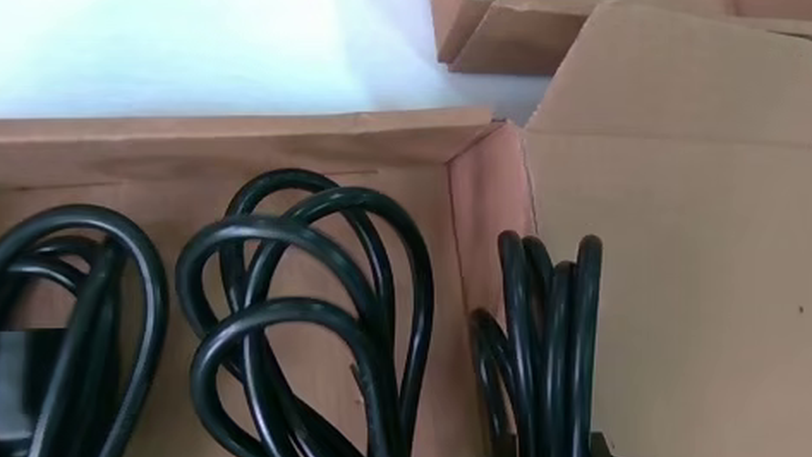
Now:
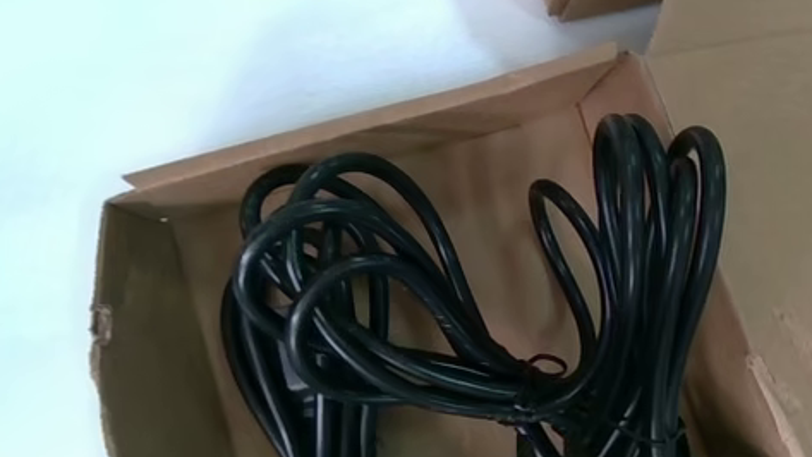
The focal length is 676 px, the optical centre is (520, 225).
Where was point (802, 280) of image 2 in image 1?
[642, 408]
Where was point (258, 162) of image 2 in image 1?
[17, 149]
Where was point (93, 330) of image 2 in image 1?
out of view
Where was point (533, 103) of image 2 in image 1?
[391, 153]
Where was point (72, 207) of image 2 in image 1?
out of view
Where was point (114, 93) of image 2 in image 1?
out of view
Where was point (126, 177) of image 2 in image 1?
out of view
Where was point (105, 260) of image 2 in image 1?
out of view
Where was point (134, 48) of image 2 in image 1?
out of view
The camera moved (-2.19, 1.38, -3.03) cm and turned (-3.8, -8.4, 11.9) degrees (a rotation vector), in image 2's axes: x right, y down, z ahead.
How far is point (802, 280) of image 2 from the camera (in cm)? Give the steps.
Match in image 1: (642, 408)
Lens distortion: small
Corrected for the turn = (642, 408) rotated by (3.8, 8.4, -11.9) degrees = (777, 327)
Parallax in y = 327 - 280 = 47 px
Pixels from centre = 327 - 225 = 102 px
Depth = (focal length · move down - pixels from centre · move ahead) / parallax = (676 · 1.38 - 102 · (-3.03)) / 47 = (932.88 - (-309.06)) / 47 = 1241.94 / 47 = 26.4 cm
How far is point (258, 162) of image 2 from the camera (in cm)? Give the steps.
Match in image 1: (17, 149)
Lens distortion: small
Corrected for the turn = (17, 149) rotated by (3.8, 8.4, -11.9) degrees = (146, 199)
Parallax in x = 146 - 258 = -112 px
Pixels from centre = 146 - 520 = -374 px
Depth = (focal length · move right - pixels from centre · move ahead) / parallax = (676 · (-2.19) - (-374) · (-3.03)) / (-112) = (-1480.44 - 1133.22) / (-112) = -2613.66 / (-112) = 23.3 cm
